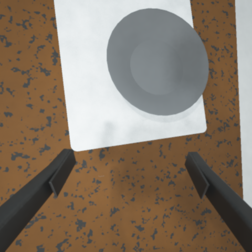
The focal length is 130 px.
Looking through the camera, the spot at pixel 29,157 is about 16.5 cm away.
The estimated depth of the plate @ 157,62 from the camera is 18.8 cm.
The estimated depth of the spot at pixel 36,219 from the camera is 16.3 cm.
